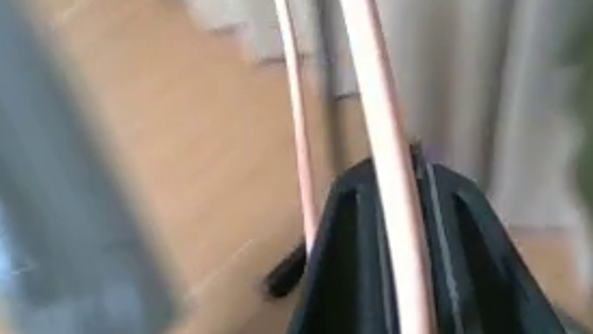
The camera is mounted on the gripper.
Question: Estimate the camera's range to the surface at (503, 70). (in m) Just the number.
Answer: 1.00

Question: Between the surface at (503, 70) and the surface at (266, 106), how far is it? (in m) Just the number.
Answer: 0.61

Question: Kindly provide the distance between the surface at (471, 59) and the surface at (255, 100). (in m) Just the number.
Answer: 0.60

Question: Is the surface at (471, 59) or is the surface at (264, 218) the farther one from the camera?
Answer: surface at (264, 218)

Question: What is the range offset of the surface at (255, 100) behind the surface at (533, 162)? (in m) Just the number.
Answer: 0.41

